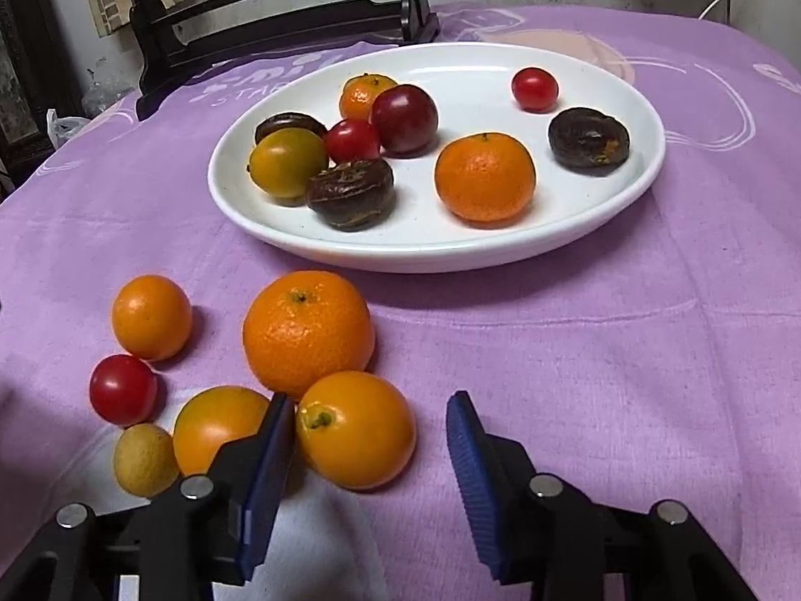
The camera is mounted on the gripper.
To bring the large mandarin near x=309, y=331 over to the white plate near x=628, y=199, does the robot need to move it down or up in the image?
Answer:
Up
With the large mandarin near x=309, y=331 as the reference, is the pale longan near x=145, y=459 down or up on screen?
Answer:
Down
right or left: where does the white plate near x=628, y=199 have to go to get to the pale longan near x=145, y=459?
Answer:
Left
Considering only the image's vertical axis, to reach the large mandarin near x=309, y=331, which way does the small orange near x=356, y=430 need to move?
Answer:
Up
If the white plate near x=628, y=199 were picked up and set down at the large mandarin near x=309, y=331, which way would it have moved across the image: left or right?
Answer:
Left
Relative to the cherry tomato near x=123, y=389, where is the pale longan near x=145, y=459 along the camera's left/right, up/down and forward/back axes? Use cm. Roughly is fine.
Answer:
Right 2 cm / down 2 cm / back 2 cm
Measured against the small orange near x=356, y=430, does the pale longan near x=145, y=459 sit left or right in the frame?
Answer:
Left
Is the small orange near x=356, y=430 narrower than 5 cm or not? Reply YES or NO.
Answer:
YES
